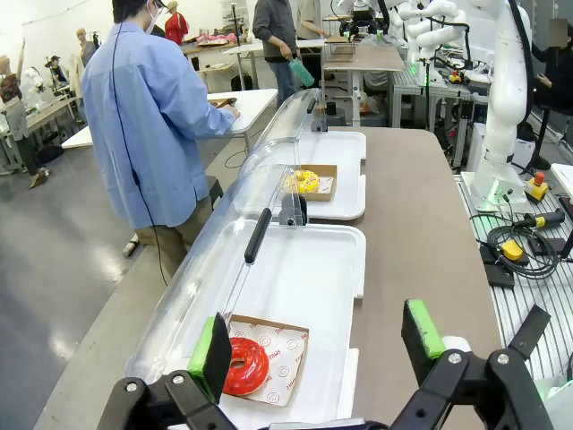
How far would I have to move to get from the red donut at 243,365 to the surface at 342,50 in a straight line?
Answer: 2.650 m
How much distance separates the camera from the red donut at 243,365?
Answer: 0.426 m
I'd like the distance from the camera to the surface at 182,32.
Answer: 3.651 m
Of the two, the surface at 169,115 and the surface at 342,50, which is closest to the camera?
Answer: the surface at 169,115
